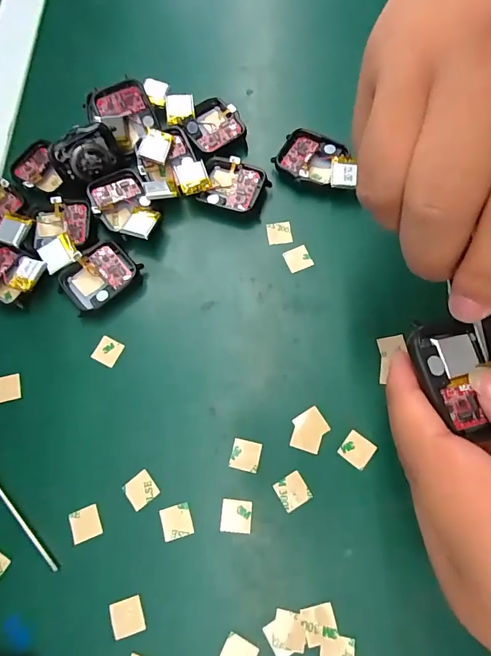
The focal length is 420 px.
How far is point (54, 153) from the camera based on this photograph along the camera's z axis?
26.2cm

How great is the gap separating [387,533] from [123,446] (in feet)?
0.473

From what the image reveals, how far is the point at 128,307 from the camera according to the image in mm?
258

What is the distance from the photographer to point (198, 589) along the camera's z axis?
0.204 metres

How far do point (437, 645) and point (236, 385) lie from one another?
154mm

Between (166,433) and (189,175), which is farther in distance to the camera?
(189,175)

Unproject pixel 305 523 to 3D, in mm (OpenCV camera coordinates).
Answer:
(30, 99, 212)

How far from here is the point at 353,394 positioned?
0.231 meters

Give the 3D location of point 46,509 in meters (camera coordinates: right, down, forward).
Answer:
(-0.106, 0.096, 0.222)

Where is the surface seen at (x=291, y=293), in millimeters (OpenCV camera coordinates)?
(28, -21, 255)

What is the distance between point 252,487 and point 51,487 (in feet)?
0.357

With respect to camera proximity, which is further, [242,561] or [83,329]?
[83,329]

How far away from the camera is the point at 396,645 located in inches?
7.63

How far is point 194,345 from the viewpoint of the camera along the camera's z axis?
0.813 feet

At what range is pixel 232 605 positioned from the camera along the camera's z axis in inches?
7.94

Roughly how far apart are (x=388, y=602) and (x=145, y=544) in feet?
0.399

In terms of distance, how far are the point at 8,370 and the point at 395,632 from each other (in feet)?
0.811

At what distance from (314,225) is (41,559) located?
24.3 cm

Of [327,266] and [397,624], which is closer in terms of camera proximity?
[397,624]

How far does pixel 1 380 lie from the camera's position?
246mm

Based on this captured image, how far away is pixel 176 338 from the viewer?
0.821 feet
